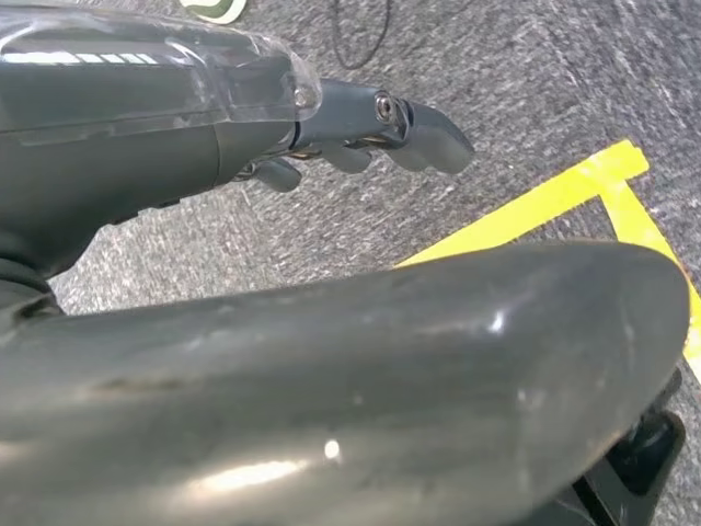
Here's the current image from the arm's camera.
depth from camera for the spot at (226, 204)
1) 7.4 in
2) 15.0 in
3) 61.3 in
4) 30.3 in
Answer: 4
depth from camera for the spot at (670, 78)
1) 19.6 in
2) 10.6 in
Answer: 1
depth from camera for the spot at (693, 221)
1) 32.0 in
2) 19.5 in
Answer: 2
depth from camera for the spot at (254, 252)
1) 50.4 in
2) 29.6 in
Answer: 2
